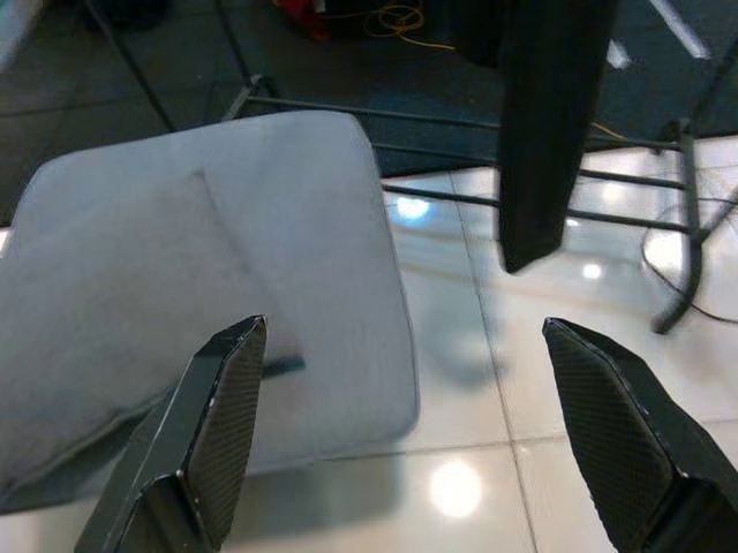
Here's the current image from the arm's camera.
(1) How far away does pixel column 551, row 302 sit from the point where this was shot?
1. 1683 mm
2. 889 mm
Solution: 2
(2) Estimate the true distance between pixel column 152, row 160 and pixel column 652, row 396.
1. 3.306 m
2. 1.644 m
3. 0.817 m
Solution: 3
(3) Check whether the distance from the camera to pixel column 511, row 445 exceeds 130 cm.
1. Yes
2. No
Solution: 2
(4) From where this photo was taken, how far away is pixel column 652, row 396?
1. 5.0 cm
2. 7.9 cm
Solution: 2
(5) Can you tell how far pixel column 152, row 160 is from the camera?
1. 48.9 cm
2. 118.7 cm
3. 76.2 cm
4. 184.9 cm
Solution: 3
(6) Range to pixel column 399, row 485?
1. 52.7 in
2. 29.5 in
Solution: 2
